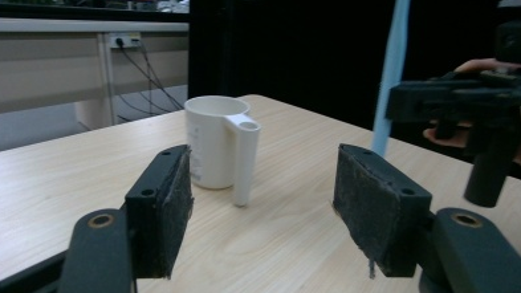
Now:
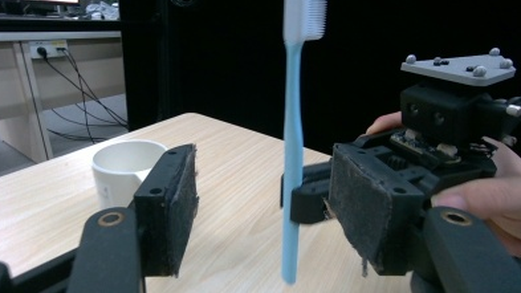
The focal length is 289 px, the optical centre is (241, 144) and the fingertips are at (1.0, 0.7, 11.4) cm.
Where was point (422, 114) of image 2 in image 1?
[517, 44]
